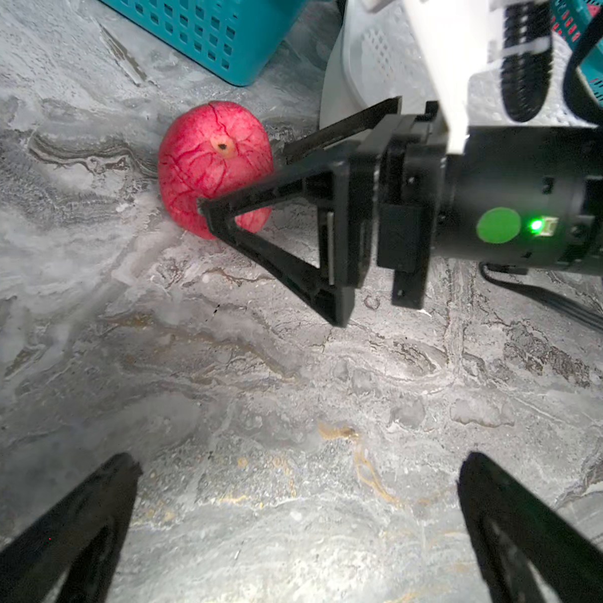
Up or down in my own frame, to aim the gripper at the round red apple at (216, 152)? Up.
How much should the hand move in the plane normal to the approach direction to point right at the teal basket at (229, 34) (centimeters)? Left: 4.8 centimeters and up: 12.7 centimeters.
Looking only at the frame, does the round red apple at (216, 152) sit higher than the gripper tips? Yes.
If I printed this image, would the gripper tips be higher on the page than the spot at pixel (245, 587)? Yes.
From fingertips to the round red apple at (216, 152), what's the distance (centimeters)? 15.1 centimeters.
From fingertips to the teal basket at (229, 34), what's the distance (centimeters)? 25.2 centimeters.
